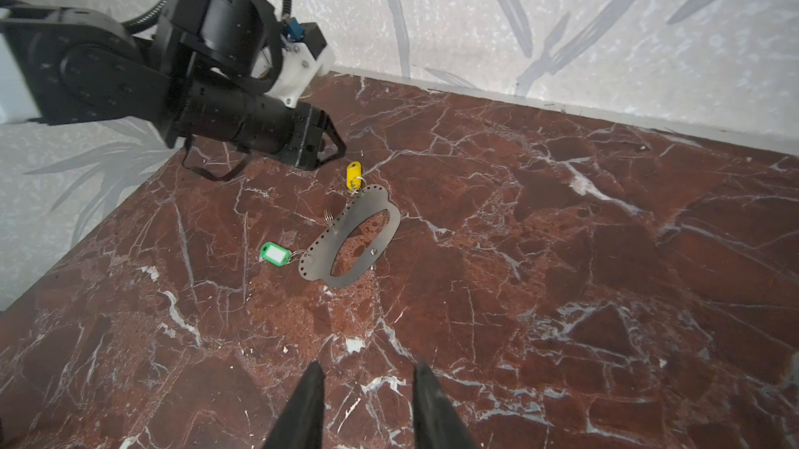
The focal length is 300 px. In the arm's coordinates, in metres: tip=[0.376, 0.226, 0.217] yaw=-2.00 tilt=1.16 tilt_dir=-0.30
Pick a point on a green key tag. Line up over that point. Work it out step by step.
Green key tag: pixel (276, 254)
Spot straight below the gripper: (432, 428)
Offset right in the image ≈ -0.177 m
Offset up in the image ≈ 0.181 m
Image right, in the arm's axes = (cos(yaw), sin(yaw)) = (cos(-2.00), sin(-2.00)) = (-0.416, -0.909)
Image up, in the arm's axes = (-sin(yaw), cos(yaw)) = (0.909, -0.416)
Move = offset right × image right + offset up × image up = -0.177 × (-0.416, -0.909) + 0.181 × (0.909, -0.416) = (0.238, 0.086) m
Goal = tip + move = (0.376, 0.226) + (0.238, 0.086) = (0.614, 0.312) m
Distance to move = √(0.238² + 0.086²) = 0.253 m
Lined up before moving (within 0.02 m)? 0.253 ≥ 0.02, so no
